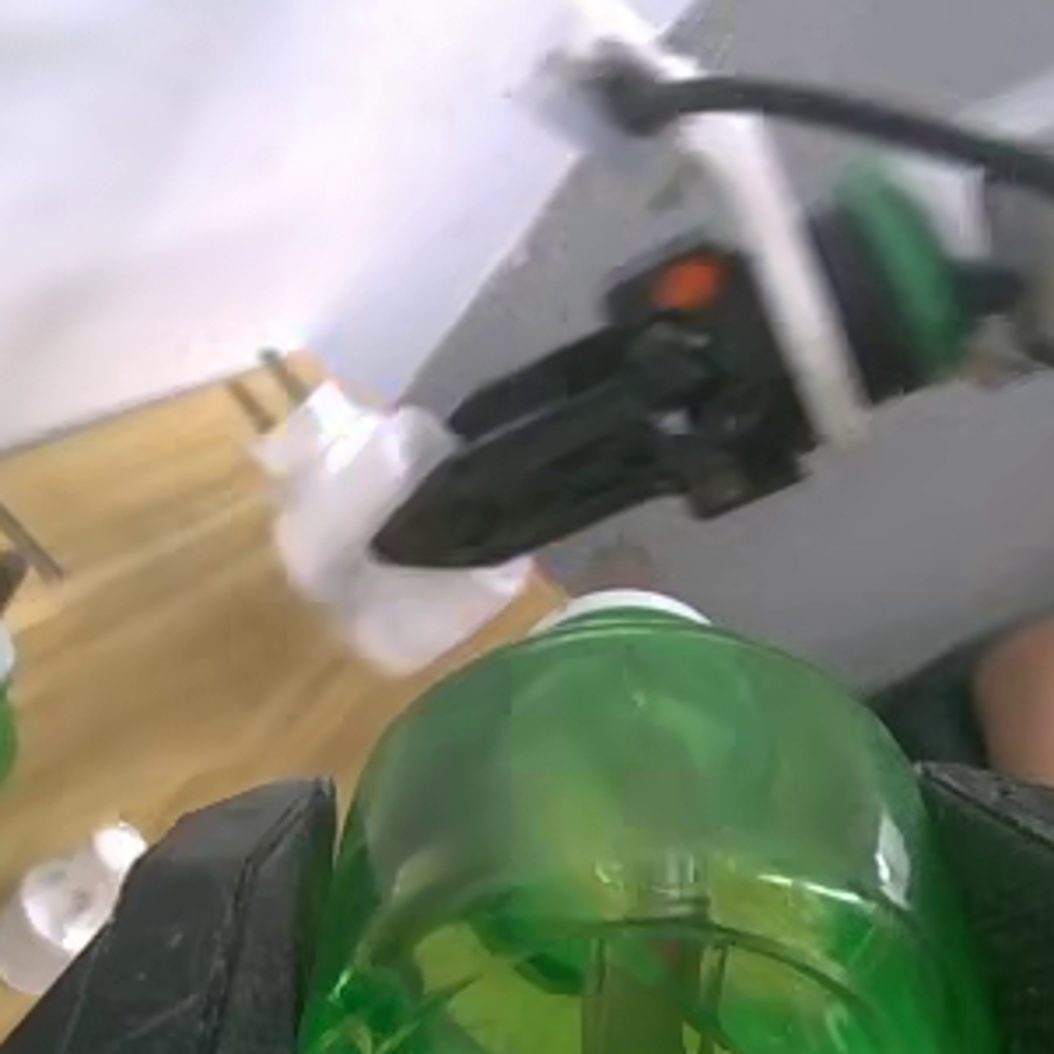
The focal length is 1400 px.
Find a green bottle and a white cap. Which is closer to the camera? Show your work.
Green bottle: at (646, 1027), depth ~ 8.0 cm
White cap: at (64, 898), depth ~ 30.0 cm
Compare the depths: 8.0 < 30.0
Closer: green bottle
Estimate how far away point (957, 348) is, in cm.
28.7
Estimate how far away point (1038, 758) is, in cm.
83.9
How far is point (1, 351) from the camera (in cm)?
38.8
